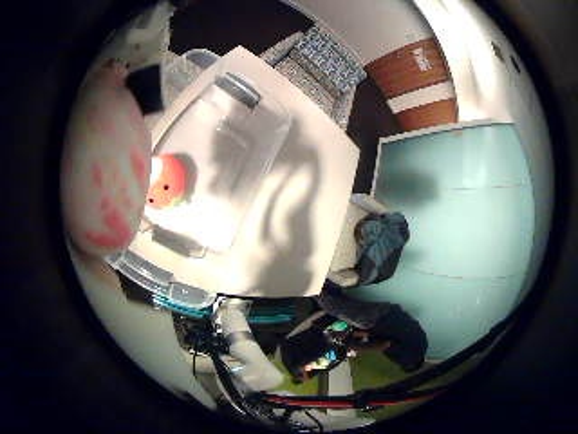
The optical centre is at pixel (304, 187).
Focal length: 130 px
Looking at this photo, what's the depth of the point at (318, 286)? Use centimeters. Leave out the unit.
54.9
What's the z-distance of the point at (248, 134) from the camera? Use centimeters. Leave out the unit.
34.9
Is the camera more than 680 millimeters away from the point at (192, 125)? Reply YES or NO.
NO
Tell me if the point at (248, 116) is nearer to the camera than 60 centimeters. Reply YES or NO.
YES
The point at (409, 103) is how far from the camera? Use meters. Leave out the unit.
3.141
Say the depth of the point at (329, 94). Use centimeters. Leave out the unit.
118.5
